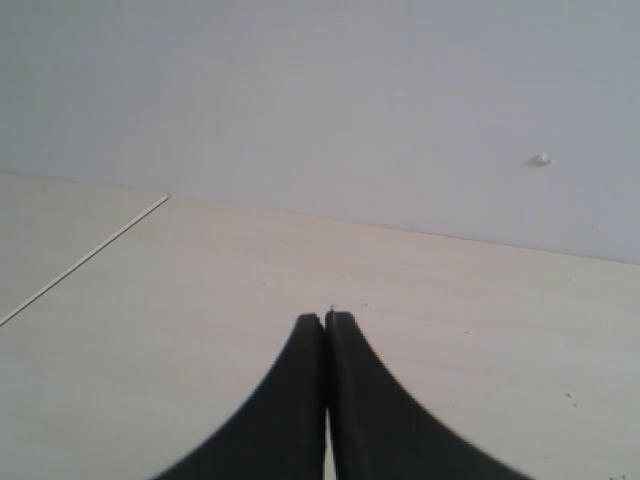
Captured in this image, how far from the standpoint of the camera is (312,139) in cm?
68.8

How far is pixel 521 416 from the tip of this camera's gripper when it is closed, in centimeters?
35.4

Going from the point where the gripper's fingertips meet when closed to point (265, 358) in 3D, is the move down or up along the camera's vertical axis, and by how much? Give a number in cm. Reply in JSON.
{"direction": "down", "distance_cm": 9.6}

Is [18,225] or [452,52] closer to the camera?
[452,52]

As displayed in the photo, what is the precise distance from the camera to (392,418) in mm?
73

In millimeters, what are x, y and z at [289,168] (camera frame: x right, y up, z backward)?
(-42, 72, -717)

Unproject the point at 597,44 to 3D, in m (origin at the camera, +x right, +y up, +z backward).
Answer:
(0.315, 0.196, -0.561)

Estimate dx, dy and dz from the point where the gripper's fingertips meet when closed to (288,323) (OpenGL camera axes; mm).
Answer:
(-32, -75, -379)

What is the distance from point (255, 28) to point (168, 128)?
202mm

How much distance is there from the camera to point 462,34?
1.922 ft

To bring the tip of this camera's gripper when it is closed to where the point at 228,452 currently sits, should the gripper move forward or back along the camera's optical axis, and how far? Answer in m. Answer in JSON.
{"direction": "back", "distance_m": 0.055}

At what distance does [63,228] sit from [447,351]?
0.510 meters

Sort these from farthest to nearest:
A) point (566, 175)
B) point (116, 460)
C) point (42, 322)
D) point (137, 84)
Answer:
point (137, 84), point (566, 175), point (42, 322), point (116, 460)

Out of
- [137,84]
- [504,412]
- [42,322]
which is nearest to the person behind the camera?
[504,412]

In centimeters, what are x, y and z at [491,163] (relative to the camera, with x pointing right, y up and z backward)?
(22.8, 7.2, -65.2)

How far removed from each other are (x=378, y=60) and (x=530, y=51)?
177 mm

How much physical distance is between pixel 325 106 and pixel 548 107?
0.908ft

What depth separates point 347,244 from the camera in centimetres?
67.1

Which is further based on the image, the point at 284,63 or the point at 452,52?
the point at 284,63

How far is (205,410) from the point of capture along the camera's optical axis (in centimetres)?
39.0

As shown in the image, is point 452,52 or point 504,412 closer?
point 504,412

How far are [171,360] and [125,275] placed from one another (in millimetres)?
164

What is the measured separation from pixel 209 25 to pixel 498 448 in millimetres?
573

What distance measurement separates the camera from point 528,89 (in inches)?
23.60

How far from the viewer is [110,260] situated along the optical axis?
0.592 metres

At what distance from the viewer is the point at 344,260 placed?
0.629m

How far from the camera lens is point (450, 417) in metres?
0.399
